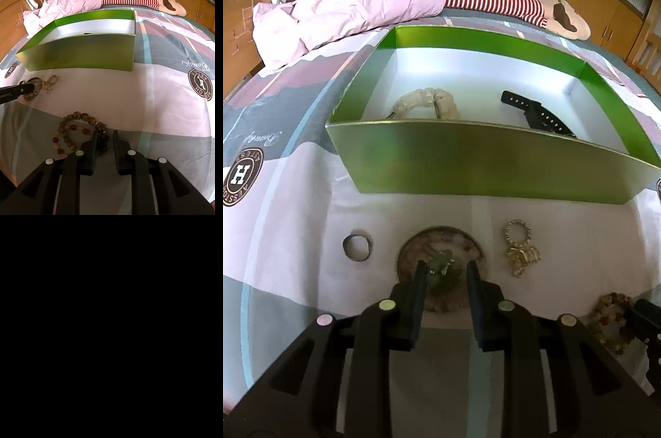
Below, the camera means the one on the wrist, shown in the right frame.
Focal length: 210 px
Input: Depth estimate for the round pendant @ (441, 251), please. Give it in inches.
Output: roughly 5 inches
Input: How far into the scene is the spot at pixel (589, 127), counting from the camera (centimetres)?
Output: roughly 21 centimetres
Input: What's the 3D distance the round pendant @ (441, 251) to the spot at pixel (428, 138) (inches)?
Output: roughly 3 inches
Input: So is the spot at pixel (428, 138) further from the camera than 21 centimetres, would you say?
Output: no
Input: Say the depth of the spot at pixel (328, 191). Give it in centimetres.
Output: roughly 15 centimetres
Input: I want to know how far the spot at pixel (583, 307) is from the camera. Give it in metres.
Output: roughly 0.13 metres
